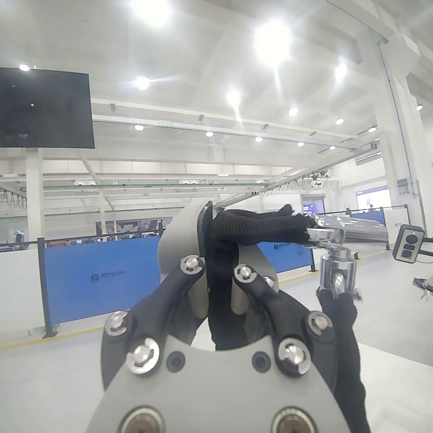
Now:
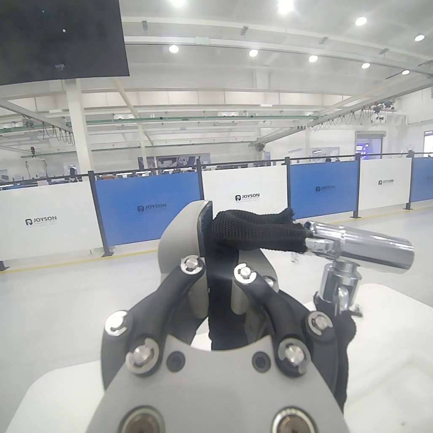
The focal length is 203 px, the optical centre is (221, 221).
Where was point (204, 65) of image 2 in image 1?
[166, 142]
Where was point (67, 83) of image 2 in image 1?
[28, 151]
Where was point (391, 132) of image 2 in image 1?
[329, 194]
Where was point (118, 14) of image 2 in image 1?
[87, 95]
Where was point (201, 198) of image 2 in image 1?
hidden
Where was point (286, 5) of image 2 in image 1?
[233, 100]
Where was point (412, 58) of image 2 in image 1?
[335, 137]
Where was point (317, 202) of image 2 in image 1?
[276, 260]
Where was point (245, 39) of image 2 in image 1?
[202, 124]
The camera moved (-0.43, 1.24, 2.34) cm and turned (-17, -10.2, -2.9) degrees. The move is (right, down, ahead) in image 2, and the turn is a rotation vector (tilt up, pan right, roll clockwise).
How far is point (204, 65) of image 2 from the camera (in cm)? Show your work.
Match in image 1: (166, 142)
Lens distortion: too large to triangulate
Estimated depth ~ 432.1 cm
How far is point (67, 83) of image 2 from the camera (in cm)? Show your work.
Match in image 1: (28, 151)
Lens distortion: too large to triangulate
Estimated depth ~ 307.7 cm
